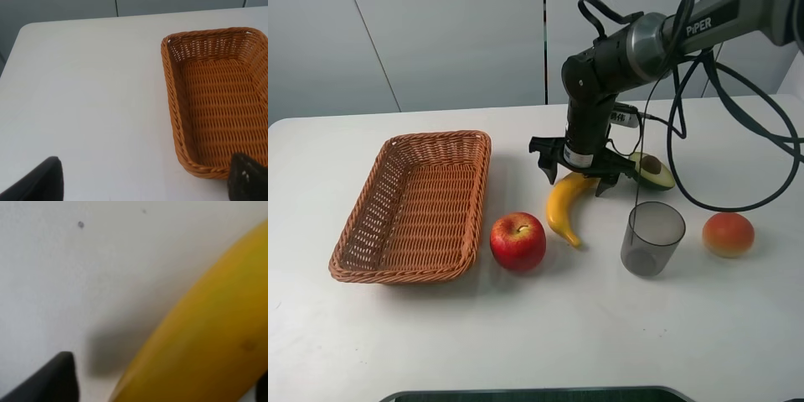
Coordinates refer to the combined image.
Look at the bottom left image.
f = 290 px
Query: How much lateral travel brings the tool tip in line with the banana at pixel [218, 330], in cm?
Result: 1.8 cm to the right
